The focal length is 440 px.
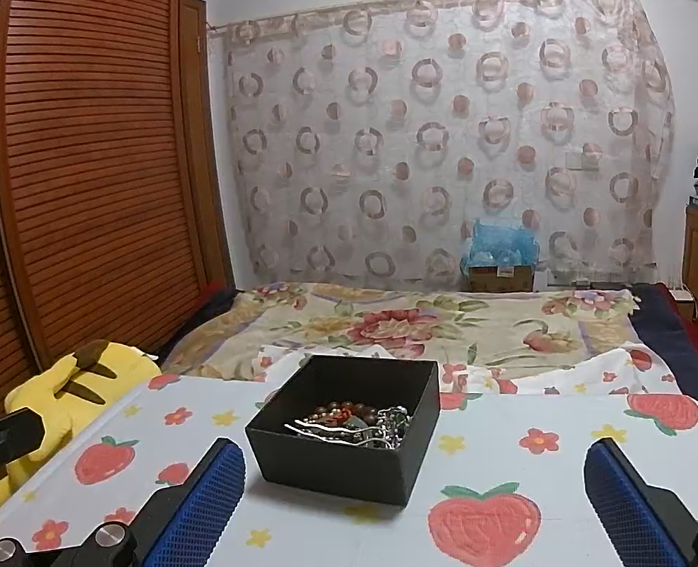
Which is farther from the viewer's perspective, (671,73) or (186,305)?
(671,73)

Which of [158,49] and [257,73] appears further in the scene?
[257,73]

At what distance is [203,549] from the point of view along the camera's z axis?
0.08 metres

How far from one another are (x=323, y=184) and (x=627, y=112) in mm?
1593

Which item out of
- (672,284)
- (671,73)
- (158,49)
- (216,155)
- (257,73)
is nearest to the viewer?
(158,49)

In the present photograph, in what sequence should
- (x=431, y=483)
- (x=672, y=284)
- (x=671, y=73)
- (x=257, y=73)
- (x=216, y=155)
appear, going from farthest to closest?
(x=216, y=155), (x=257, y=73), (x=672, y=284), (x=671, y=73), (x=431, y=483)

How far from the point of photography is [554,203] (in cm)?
194.3

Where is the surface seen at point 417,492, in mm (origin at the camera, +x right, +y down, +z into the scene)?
(49, 160, 304)

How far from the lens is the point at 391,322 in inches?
53.10

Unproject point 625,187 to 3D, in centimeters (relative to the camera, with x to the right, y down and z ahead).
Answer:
(130.8, -49.9, 176.2)

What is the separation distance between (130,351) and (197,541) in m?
0.85

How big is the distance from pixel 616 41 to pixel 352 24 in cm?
131.8

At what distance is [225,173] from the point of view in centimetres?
241.3

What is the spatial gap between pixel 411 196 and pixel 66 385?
5.953 feet

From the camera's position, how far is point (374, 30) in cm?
195.7

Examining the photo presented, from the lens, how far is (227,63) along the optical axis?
222.9cm

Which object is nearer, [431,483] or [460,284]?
[431,483]

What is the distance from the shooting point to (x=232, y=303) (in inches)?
58.51

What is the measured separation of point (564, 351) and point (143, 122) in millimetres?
1388

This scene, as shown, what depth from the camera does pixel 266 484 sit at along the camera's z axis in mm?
336

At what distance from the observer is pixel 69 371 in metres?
0.70

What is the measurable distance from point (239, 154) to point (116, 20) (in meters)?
1.39

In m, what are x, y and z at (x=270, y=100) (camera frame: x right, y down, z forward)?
(-0.456, -1.005, 2.223)
